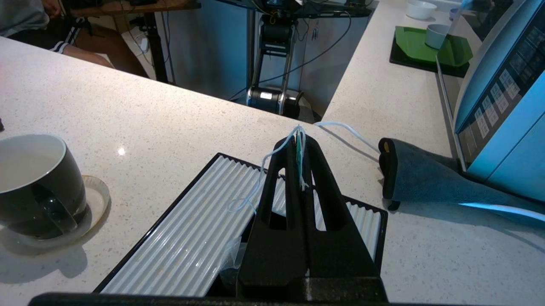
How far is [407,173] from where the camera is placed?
368mm

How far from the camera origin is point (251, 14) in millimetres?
1523

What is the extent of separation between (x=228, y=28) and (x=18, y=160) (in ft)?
4.961

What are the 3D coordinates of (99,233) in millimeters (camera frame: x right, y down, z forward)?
(-207, 93, 322)

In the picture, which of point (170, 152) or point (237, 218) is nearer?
point (237, 218)

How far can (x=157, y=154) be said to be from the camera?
425mm

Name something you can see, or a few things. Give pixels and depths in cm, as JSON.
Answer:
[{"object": "tea bag", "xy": [232, 254], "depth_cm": 15.5}]

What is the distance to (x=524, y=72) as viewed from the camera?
33.5cm

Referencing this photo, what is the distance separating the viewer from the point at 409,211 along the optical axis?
381 millimetres

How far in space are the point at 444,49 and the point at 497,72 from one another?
0.354m

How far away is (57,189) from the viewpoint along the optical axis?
0.276 metres

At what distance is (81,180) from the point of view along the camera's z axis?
312mm

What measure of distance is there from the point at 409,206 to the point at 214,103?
15.19 inches

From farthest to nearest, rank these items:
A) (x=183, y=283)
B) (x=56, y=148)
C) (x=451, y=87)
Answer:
(x=451, y=87), (x=56, y=148), (x=183, y=283)

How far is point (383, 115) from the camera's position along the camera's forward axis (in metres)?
0.559

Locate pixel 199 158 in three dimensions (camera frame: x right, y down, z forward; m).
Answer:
(-0.116, 0.006, 0.424)

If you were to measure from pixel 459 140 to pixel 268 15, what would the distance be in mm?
1021

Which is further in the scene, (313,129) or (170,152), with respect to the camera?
(313,129)
